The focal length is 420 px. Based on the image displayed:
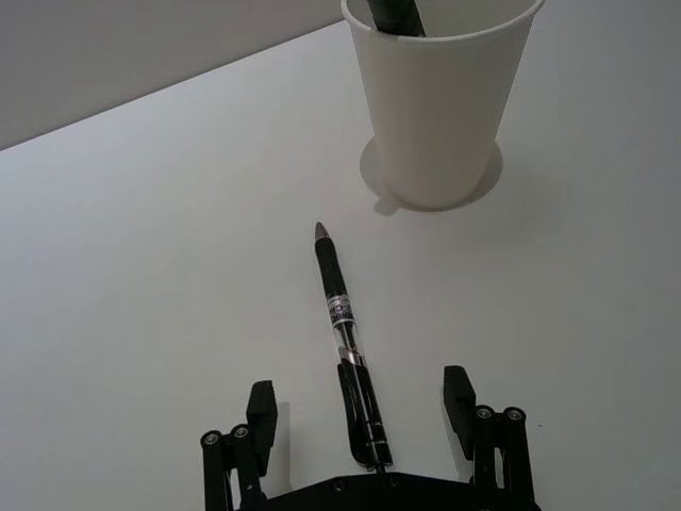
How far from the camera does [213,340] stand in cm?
21.9

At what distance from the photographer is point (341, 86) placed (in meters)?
0.34

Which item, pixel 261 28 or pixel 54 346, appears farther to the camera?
pixel 261 28

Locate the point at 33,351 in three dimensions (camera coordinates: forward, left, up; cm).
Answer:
(22.8, 17.0, -5.6)

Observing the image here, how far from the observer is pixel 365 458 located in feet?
0.57

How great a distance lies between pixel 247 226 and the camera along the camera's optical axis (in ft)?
0.86

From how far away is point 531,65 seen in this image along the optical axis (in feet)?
1.06

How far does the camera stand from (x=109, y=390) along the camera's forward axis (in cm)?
21.0

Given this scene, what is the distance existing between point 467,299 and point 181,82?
32.2cm

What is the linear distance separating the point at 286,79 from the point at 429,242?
209 millimetres

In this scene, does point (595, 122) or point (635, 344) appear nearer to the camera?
point (635, 344)

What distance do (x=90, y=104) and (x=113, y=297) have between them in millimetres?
220

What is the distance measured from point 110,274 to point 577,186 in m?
0.29

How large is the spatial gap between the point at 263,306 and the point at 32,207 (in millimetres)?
200

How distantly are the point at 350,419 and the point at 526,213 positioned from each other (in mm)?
152

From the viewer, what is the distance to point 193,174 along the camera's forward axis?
0.30 metres

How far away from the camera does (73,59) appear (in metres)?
0.34

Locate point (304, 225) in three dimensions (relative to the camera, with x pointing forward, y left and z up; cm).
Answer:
(25.6, 2.3, 1.5)

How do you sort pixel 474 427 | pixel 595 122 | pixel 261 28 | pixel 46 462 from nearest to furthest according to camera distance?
1. pixel 474 427
2. pixel 46 462
3. pixel 595 122
4. pixel 261 28

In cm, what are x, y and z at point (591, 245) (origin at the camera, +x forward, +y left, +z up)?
(22.4, -13.4, 0.2)

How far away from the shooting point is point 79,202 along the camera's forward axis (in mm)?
294

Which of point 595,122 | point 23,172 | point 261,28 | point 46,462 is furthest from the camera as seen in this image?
point 261,28

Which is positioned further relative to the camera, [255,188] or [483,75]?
[255,188]
